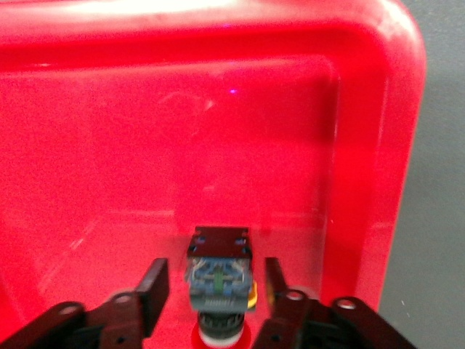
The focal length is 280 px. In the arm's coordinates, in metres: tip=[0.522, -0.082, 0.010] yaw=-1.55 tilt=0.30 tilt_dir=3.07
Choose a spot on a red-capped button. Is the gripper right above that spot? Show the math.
Red-capped button: pixel (219, 257)
Where the gripper would land: (217, 284)
Error right in the image ≈ 0.003 m
Error up in the image ≈ 0.027 m
Image right, in the arm's axes = (cos(yaw), sin(yaw)) = (cos(-1.55), sin(-1.55)) = (0.021, -1.000)
Image up, in the arm's axes = (-sin(yaw), cos(yaw)) = (1.000, 0.021)
Move = error right × image right + error up × image up = 0.003 × (0.021, -1.000) + 0.027 × (1.000, 0.021) = (0.027, -0.002) m
Target = tip + move = (0.522, -0.082) + (0.027, -0.002) = (0.549, -0.084) m
Length of the move = √(0.027² + (-0.002)²) = 0.027 m
Lined up (within 0.02 m)? 0.027 ≥ 0.02, so no
